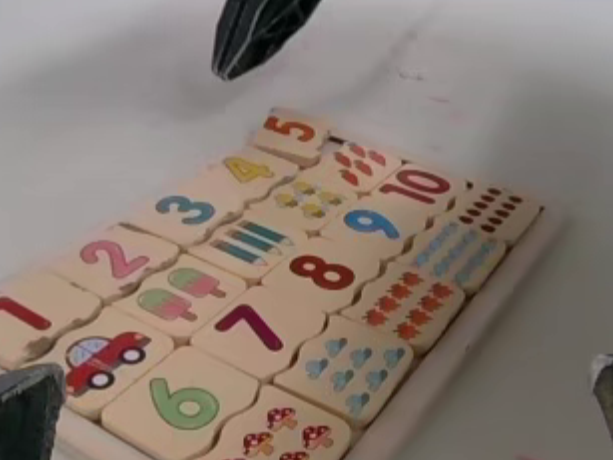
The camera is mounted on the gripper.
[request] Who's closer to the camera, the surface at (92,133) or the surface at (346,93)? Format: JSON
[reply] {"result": "surface at (92,133)"}
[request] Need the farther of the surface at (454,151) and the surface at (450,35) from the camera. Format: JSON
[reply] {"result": "surface at (450,35)"}
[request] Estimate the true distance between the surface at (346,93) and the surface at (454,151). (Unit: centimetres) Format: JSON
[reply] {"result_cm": 6.8}
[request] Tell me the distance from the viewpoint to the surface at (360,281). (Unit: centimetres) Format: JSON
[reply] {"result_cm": 25.2}
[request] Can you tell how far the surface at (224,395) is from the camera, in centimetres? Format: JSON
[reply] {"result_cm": 20.1}
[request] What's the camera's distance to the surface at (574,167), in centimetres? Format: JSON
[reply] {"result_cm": 34.7}
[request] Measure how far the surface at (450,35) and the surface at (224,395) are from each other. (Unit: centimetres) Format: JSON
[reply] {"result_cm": 33.7}
